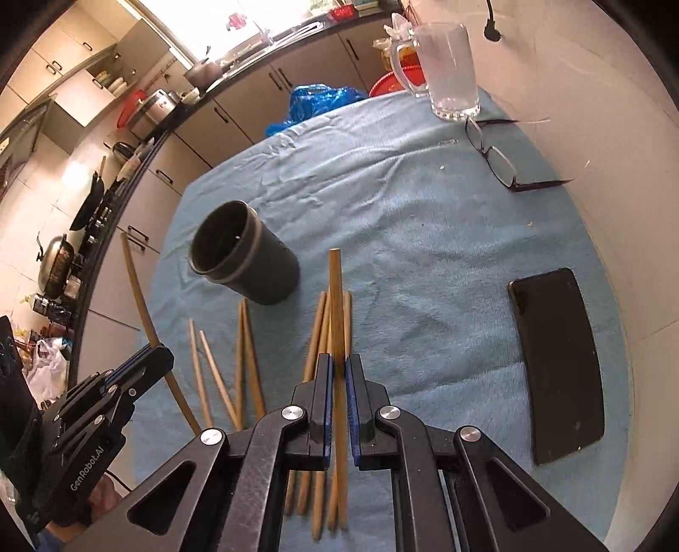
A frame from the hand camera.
At what distance from the camera does point (185, 302) appear?
a. 14.6 in
b. 3.4 in
c. 30.2 in
d. 7.1 in
Answer: a. 14.6 in
At what distance from the camera does point (539, 198) appear?
a. 8.2 in
b. 3.9 in
c. 17.2 in
d. 1.8 in
Answer: a. 8.2 in
At what distance from the camera does point (297, 238) appear?
a. 12.5 in
b. 22.8 in
c. 41.4 in
Answer: a. 12.5 in
At what distance from the camera does point (289, 75) appear?
a. 37.3 in
b. 17.7 in
Answer: a. 37.3 in
